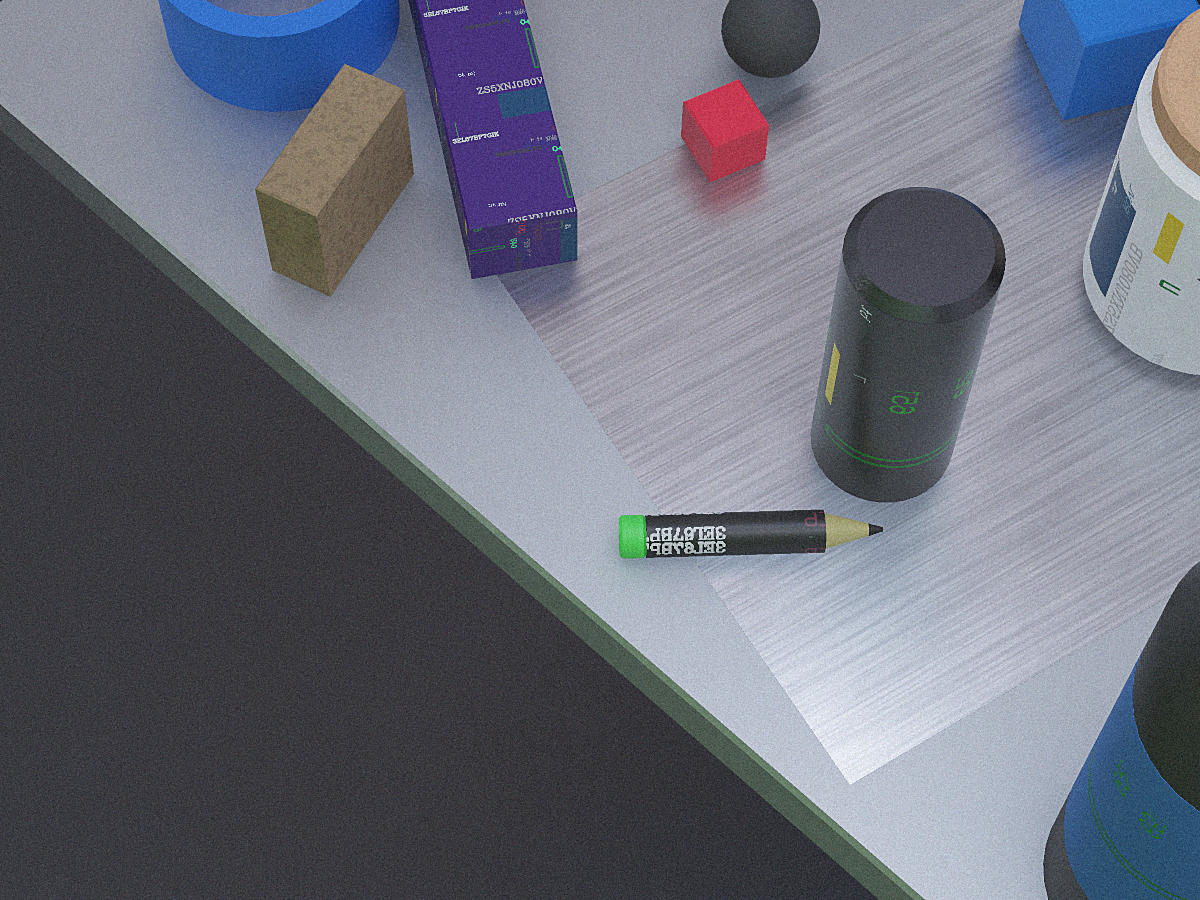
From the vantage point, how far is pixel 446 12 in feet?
3.082

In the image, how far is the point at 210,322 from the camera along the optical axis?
1.959 meters

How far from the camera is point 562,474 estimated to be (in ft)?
2.894

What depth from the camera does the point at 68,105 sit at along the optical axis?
0.961 metres

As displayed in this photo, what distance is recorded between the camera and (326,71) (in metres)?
0.945

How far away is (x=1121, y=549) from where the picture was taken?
868 millimetres

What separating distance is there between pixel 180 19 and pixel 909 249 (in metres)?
0.326

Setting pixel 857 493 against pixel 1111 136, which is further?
pixel 1111 136

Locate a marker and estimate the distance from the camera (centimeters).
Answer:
(736, 533), 85.4 centimeters

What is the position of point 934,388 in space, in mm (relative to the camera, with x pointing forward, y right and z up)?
(800, 113, 21)

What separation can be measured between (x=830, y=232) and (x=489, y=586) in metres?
0.949

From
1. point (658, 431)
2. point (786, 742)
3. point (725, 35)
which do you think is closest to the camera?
point (786, 742)

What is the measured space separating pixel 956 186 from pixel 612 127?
14.0cm

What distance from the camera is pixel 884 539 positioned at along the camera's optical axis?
87.0 centimetres

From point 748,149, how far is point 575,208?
0.274ft

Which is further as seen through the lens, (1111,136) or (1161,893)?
(1111,136)

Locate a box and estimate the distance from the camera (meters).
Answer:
(336,179), 0.876 meters

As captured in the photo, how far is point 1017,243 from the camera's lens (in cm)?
93.2

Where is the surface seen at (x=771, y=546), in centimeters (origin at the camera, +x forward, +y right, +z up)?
(85.6, 6.2, -3.5)
